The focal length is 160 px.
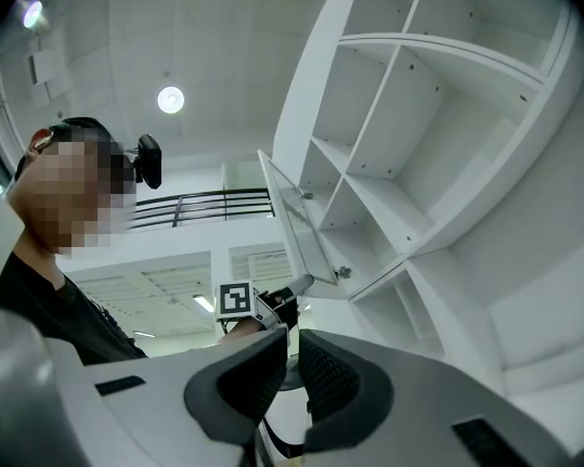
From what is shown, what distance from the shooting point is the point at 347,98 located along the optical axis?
1.895ft

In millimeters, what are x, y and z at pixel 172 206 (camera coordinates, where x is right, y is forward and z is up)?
(-2062, 2467, 498)

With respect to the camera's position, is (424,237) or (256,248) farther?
(256,248)

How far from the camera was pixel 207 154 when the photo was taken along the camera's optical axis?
11.405 feet

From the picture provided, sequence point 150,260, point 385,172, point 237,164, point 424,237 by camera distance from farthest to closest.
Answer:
point 237,164 → point 150,260 → point 385,172 → point 424,237

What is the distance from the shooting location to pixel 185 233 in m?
1.94

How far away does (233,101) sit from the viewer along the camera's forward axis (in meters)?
3.14

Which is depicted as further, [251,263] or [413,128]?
[251,263]

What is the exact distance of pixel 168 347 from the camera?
12.353 feet

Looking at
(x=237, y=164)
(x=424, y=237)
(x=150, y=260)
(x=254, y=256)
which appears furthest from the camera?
(x=237, y=164)

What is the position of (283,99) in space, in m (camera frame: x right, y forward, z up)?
(-0.202, 3.345, 3.226)

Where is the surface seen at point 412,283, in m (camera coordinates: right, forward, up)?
(0.466, 0.531, -0.186)

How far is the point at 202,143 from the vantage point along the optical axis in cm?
354.4

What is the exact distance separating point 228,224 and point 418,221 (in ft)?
6.99

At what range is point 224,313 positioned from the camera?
0.24 meters

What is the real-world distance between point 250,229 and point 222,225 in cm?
38.9

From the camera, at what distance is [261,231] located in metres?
2.20

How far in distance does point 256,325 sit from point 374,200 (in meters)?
0.44

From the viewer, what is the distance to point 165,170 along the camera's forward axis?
131.58 inches

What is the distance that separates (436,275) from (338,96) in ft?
2.43

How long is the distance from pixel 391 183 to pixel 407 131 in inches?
7.70

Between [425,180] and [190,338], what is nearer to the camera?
[425,180]

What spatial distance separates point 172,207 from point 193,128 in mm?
2338
